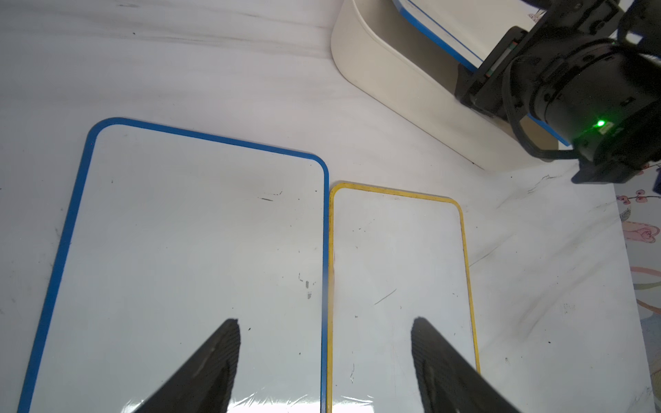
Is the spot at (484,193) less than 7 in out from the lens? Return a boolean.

false

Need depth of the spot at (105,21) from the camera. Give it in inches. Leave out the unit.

8.4

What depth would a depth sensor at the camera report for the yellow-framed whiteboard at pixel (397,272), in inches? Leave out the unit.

10.9

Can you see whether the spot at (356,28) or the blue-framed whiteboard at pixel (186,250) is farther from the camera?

spot at (356,28)

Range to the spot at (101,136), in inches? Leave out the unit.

7.6

